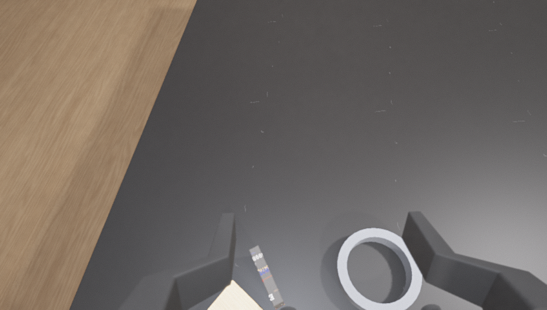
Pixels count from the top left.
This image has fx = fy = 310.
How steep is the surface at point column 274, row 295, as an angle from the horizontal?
0°
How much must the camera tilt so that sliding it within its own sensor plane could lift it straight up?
60°
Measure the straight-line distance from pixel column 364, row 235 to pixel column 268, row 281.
13.4 cm
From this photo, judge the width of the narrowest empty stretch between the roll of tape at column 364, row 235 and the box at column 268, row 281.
7.1 cm
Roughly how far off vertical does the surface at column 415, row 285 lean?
90°
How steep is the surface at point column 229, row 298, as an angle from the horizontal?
0°
